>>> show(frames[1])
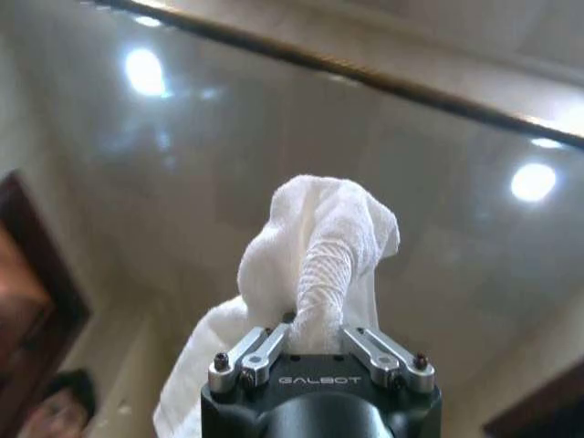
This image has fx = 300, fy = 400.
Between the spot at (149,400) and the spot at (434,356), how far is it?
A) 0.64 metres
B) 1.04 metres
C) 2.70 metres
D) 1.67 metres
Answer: D
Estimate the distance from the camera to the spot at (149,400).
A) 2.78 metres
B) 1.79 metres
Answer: B
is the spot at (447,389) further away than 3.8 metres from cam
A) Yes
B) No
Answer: B
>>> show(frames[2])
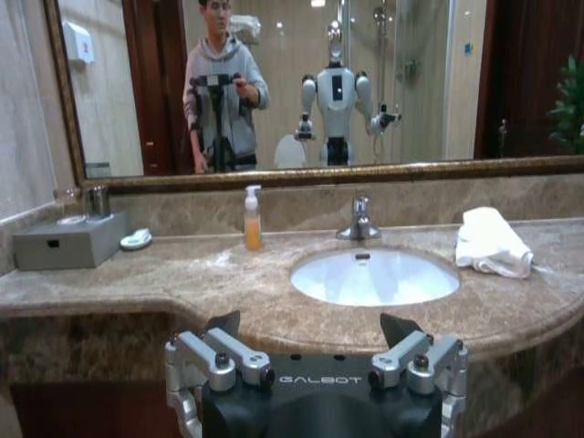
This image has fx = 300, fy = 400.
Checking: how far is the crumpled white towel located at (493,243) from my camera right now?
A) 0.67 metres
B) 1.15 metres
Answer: A
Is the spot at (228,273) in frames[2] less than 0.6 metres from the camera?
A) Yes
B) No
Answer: B
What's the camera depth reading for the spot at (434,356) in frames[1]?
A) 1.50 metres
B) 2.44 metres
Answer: A
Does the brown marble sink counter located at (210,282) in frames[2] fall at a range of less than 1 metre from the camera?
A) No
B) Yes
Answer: B
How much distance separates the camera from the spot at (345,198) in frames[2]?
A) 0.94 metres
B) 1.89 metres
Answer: A
